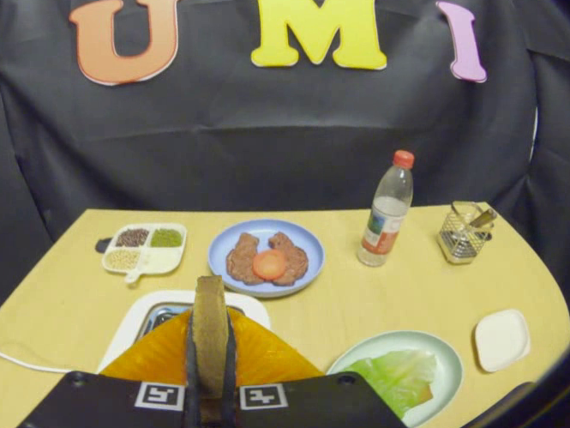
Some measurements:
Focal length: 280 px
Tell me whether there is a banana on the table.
No, there is no banana on the table.

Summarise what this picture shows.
A gripper reaches over a pale wooden table set with plates of food, a bottle, a small wire basket and a divided dish, with colourful letters on a black backdrop behind.

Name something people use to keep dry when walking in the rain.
An umbrella or a raincoat.

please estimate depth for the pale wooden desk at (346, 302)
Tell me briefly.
Roughly 43.2 cm from the viewpoint.

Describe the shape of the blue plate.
The blue plate is round.

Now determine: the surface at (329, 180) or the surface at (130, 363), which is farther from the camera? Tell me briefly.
The surface at (329, 180).

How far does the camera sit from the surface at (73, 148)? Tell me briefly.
It's 56.3 cm away.

